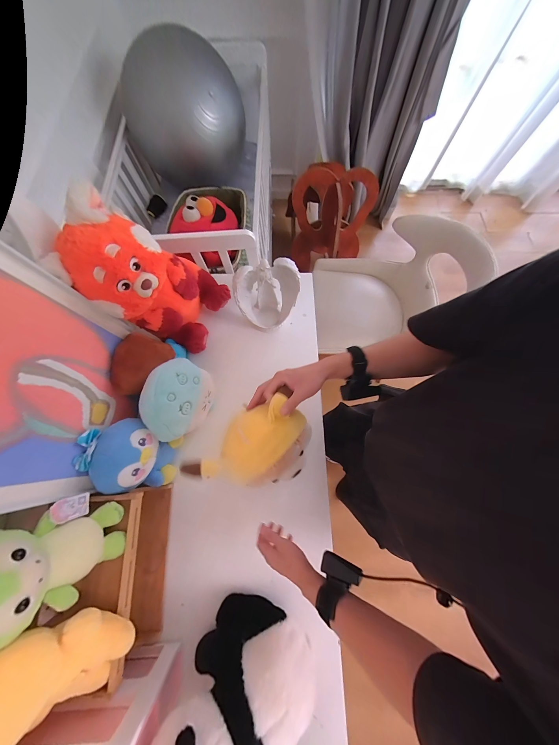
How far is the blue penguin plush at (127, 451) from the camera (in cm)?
57.4
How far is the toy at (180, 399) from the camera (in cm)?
61.2
